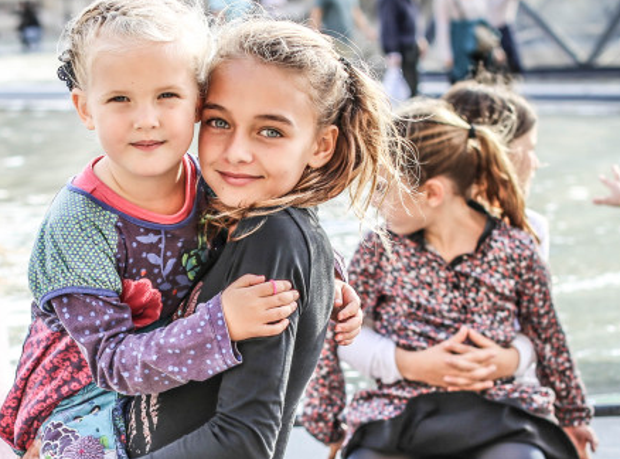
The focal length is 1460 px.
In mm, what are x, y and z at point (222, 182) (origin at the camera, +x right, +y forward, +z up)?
(-109, 1839, 59)

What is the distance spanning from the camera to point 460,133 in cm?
288

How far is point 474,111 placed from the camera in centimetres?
322

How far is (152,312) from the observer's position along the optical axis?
1849 millimetres

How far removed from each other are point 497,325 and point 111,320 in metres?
1.21

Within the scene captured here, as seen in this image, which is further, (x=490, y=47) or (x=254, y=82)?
(x=490, y=47)

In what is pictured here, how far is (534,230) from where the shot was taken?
3.16 meters

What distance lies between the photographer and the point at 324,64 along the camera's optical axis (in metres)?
1.87

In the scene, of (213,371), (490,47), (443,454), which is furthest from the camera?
(490,47)

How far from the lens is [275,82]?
184 centimetres

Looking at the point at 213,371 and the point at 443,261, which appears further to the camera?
the point at 443,261

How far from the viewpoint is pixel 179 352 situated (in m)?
1.72

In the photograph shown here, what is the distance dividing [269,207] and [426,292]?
1.05 metres

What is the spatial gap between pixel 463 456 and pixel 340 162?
39.4 inches

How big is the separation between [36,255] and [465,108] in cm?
159

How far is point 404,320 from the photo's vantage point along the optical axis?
2.83 metres

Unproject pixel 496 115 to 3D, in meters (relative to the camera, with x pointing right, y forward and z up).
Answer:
(0.39, 3.21, 0.24)

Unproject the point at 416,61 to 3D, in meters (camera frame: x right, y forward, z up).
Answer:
(0.92, 13.15, 1.46)

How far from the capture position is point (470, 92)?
3.26 meters

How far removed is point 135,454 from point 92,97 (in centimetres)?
45

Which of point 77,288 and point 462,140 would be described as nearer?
point 77,288

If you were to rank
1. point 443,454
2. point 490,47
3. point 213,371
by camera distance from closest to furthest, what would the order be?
point 213,371
point 443,454
point 490,47

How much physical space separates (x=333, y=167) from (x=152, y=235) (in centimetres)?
26
